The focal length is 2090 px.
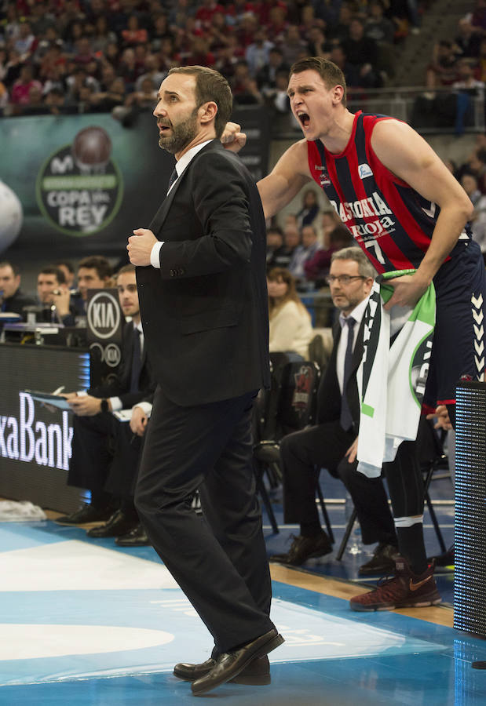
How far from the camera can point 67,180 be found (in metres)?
31.1

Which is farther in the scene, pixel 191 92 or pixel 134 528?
pixel 134 528

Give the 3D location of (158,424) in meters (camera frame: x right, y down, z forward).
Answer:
(-0.25, 0.21, 6.18)

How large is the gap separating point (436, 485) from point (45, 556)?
17.1 ft

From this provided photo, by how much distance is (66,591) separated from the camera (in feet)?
29.7

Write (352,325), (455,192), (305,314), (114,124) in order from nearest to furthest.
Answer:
(455,192) → (352,325) → (305,314) → (114,124)

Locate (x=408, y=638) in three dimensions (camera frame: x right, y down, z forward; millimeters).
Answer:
(606, 1047, 7629)

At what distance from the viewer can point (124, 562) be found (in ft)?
33.5

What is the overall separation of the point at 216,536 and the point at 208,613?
0.47m

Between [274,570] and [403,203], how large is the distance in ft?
9.47

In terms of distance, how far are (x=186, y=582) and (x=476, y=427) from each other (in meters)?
1.87

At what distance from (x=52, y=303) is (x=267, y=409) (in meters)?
4.50

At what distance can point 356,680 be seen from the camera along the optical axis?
650cm

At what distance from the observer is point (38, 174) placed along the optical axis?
31.5 metres

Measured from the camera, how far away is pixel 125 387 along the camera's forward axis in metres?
11.8

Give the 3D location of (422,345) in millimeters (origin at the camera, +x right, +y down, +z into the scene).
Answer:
(685, -28, 7949)

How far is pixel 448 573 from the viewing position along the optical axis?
32.7 feet

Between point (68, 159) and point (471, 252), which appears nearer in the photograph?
point (471, 252)

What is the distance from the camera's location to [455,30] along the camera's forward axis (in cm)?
3228

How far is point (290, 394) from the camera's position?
12164 mm

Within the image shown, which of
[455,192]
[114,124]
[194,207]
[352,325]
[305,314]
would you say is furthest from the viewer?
[114,124]

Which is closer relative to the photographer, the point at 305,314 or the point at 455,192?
the point at 455,192

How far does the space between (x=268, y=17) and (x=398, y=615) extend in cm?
2539
